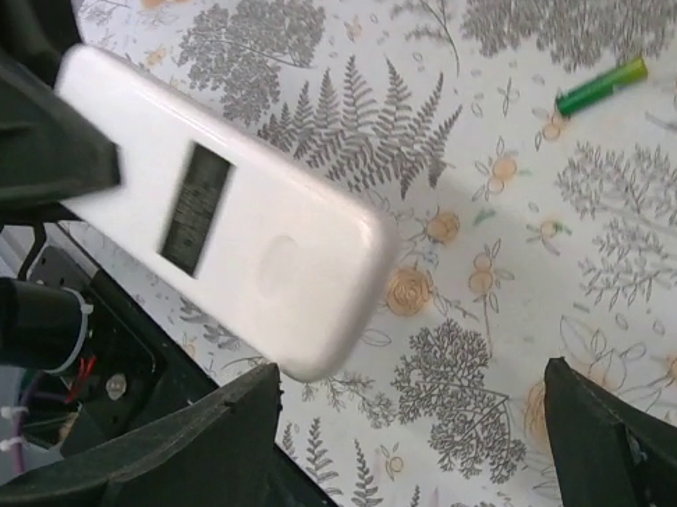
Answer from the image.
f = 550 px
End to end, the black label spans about 0.035 meters.
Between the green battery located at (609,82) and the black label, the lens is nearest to the black label.
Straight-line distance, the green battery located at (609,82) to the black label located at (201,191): 0.199 meters.
